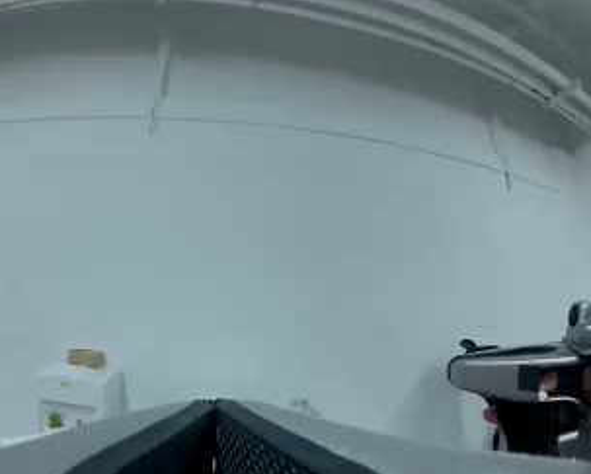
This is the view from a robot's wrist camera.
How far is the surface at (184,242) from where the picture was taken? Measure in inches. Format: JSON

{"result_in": 53.5}

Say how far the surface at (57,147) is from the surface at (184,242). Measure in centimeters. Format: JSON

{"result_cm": 92.1}

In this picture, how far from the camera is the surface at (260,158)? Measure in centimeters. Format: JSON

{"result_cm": 157.6}

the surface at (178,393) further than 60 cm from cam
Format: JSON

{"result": true}

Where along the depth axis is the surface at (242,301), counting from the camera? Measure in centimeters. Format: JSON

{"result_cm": 139.2}

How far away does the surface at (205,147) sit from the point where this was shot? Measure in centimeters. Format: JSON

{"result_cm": 149.4}

